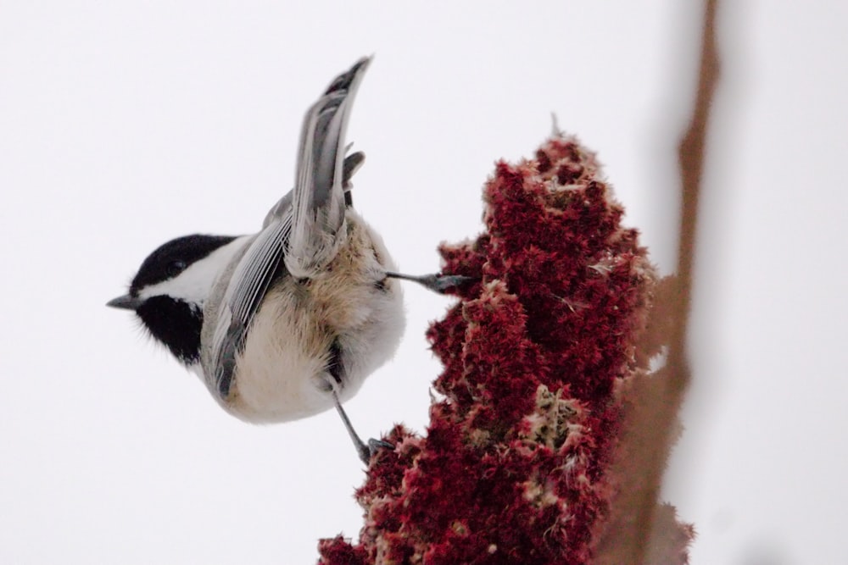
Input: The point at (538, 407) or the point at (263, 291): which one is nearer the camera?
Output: The point at (538, 407).
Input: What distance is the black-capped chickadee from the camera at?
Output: 28.2 centimeters.
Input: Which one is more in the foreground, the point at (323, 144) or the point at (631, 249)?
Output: The point at (631, 249).
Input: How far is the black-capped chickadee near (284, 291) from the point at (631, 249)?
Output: 9.2 centimeters.
